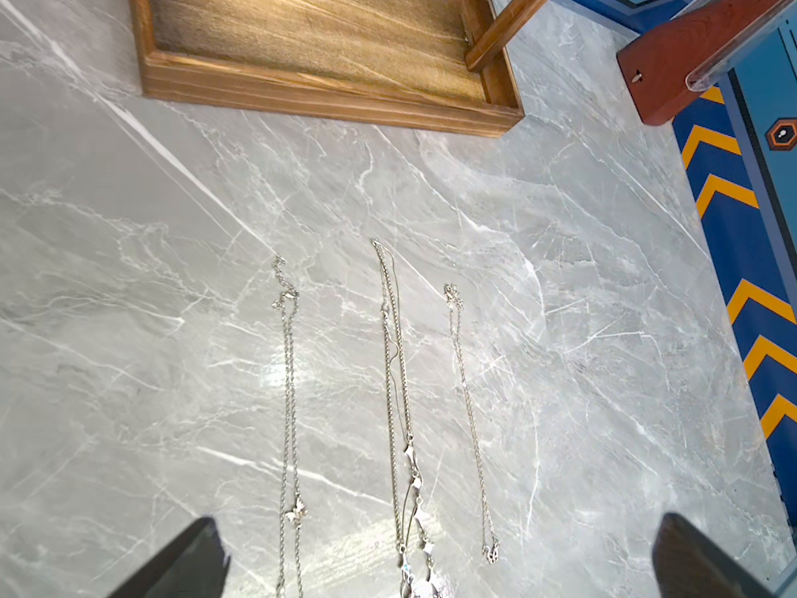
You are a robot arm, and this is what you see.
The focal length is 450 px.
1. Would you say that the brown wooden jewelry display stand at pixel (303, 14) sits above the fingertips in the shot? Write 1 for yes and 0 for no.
1
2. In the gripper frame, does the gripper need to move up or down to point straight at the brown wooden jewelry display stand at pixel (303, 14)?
up
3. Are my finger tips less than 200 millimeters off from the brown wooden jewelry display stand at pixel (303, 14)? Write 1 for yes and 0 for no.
0
